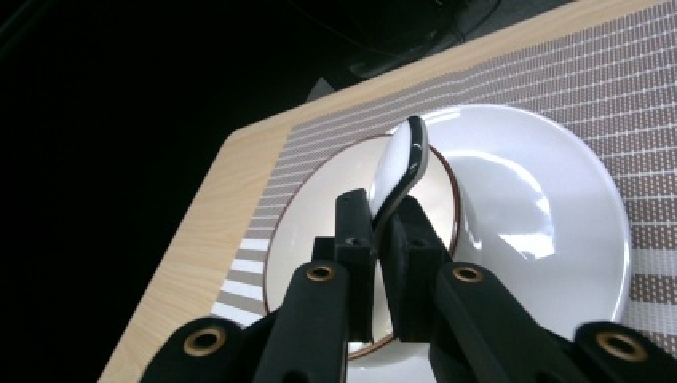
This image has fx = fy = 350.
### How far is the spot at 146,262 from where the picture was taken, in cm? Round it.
About 99 cm from the camera.

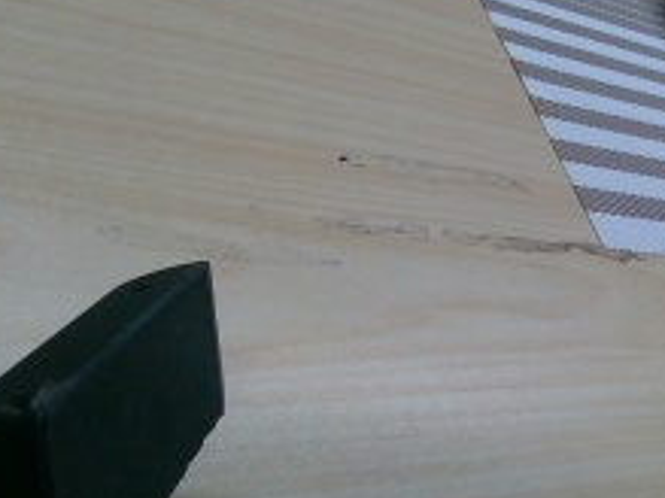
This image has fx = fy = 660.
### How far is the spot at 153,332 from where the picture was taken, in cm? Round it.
About 7 cm from the camera.

